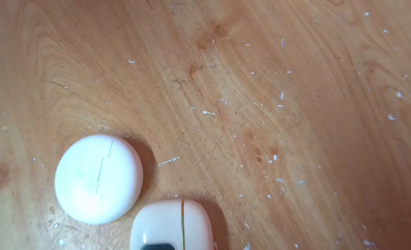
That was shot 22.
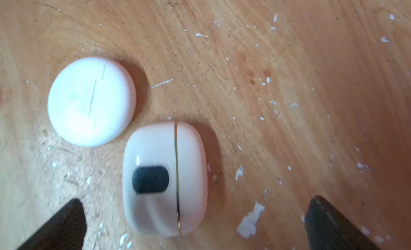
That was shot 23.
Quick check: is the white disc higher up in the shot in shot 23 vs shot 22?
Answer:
yes
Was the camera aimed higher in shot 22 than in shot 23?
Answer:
yes
